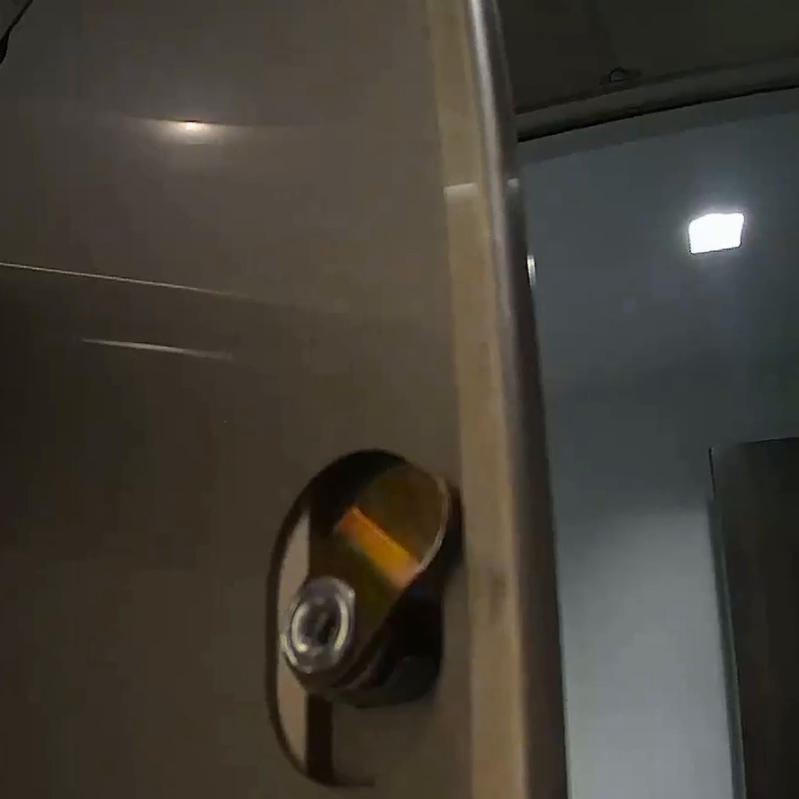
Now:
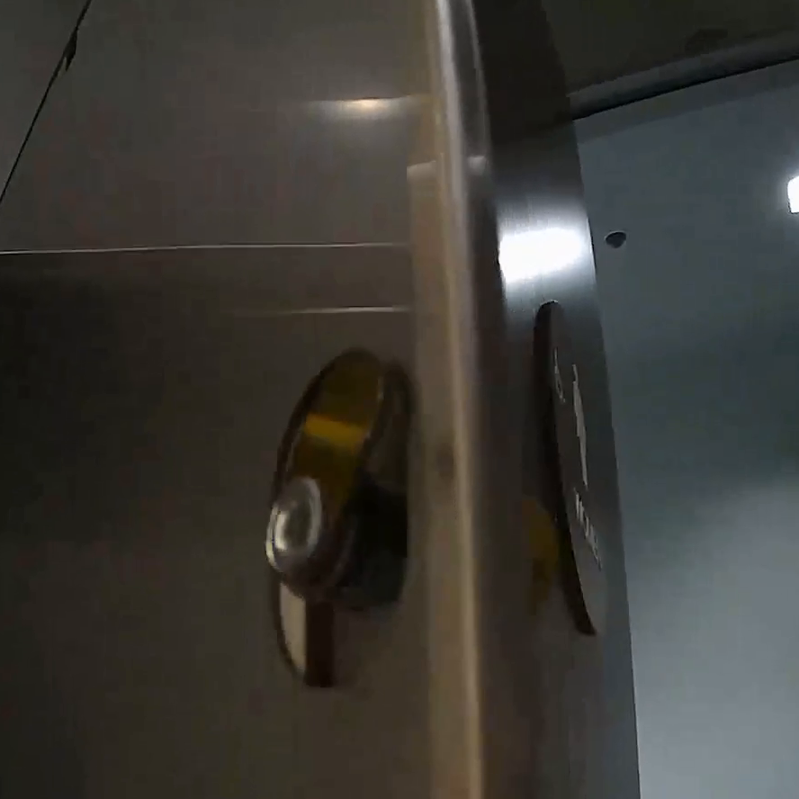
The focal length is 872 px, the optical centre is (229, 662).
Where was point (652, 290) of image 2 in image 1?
[554, 323]
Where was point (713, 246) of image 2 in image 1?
[615, 282]
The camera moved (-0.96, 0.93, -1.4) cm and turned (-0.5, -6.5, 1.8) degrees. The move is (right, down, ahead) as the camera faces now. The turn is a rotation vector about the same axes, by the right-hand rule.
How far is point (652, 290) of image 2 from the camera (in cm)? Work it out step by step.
In image 1: (554, 323)
Lens distortion: too large to triangulate
Depth ≈ 241.9 cm
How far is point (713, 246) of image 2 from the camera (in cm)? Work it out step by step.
In image 1: (615, 282)
Lens distortion: too large to triangulate
Depth ≈ 218.5 cm
